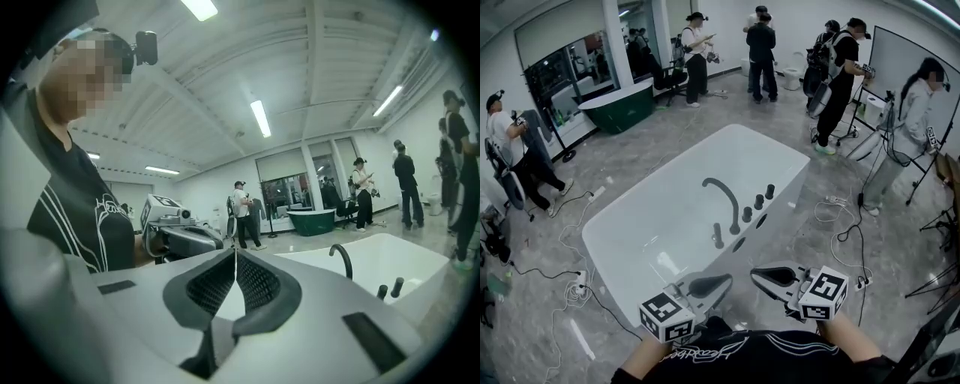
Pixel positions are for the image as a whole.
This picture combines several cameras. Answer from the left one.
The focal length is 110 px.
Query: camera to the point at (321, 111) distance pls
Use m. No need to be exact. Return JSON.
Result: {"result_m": 1.9}
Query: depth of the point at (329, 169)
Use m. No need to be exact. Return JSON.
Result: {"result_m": 2.8}
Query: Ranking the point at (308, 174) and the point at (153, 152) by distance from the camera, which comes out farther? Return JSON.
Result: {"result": "point at (308, 174)"}
